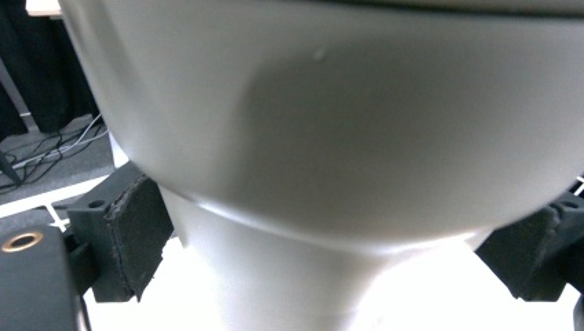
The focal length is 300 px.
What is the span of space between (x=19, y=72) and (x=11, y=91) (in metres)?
0.139

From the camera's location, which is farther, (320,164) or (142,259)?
(142,259)

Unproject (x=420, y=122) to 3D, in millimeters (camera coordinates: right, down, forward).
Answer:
(18, -6, 42)

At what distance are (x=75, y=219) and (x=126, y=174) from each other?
0.054 ft

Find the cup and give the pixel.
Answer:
[331,124]

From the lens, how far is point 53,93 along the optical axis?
154.1 cm

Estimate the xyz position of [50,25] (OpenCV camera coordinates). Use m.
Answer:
(-1.155, -0.669, 1.416)

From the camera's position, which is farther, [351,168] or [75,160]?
[75,160]

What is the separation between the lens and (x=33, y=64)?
1.439m

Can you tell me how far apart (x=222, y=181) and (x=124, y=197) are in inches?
1.37

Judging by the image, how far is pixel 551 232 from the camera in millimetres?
69

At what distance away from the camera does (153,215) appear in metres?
0.083

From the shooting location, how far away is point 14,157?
1509 mm

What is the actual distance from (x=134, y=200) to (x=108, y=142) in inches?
74.33

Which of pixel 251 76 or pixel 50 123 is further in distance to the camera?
pixel 50 123

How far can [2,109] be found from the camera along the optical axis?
1.494 meters

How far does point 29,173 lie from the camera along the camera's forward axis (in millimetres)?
1443

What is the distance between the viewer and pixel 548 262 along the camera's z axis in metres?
0.073
